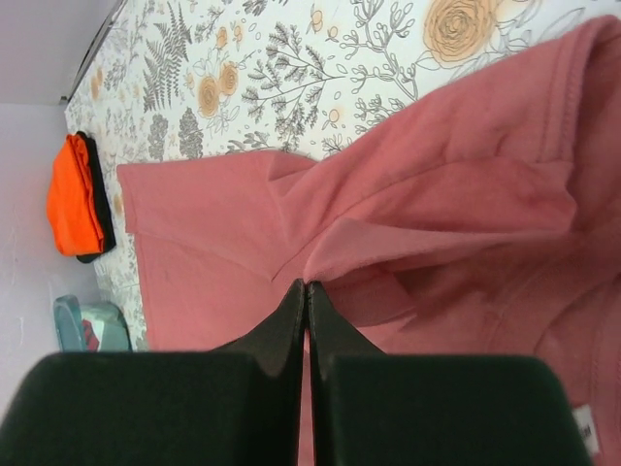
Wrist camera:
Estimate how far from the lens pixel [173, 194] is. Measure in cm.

46.6

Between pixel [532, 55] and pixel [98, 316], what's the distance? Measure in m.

0.781

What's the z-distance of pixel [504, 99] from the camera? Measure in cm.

16.7

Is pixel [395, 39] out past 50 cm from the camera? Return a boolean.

False

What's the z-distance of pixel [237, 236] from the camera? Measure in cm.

37.3

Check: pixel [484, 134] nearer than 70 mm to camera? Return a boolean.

False

